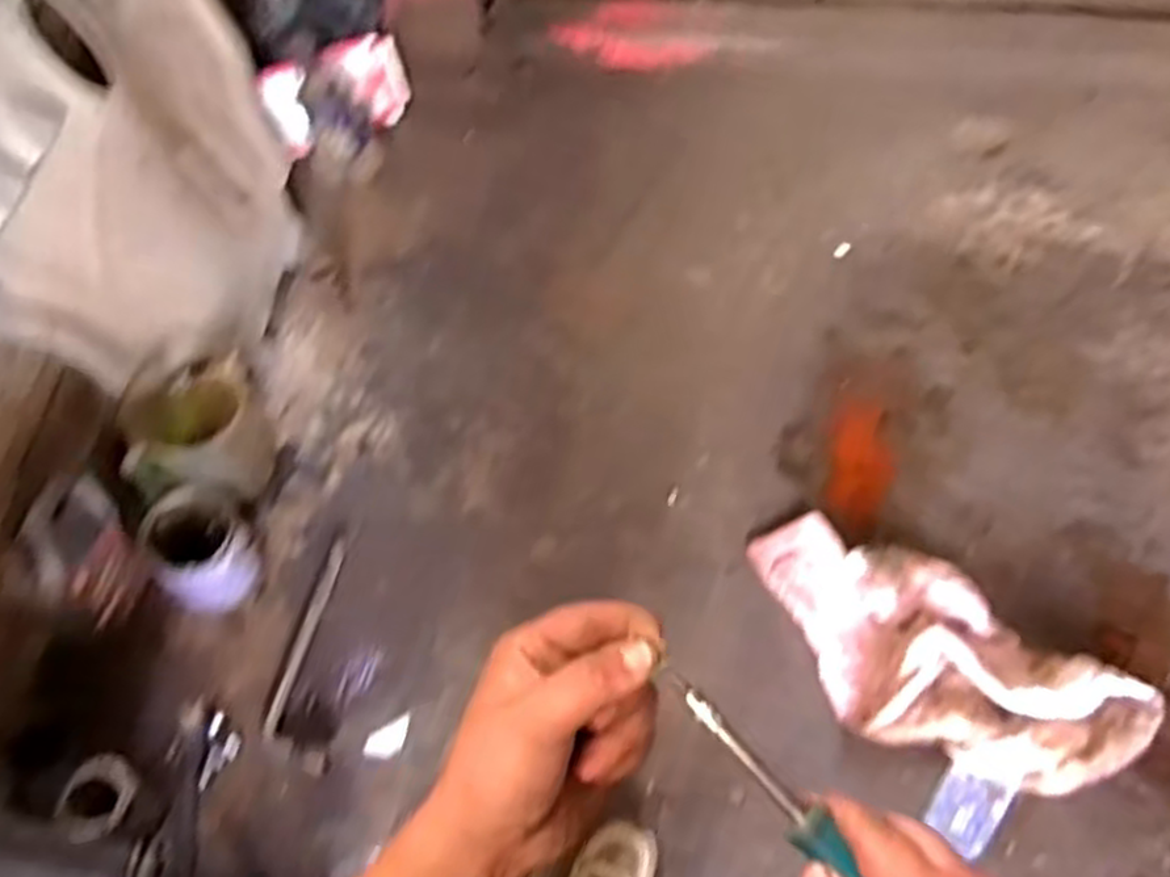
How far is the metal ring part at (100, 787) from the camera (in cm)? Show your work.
Endpoints: (124, 757), (68, 841)
True size: about 15.0 cm
Apparent size = sqrt((124 - 68)^2 + (841 - 757)^2) = 101 px
Focal length: about 980 px
Depth = focal length * true size / apparent size = 980 * 15.0 / 101 = 145.5 cm
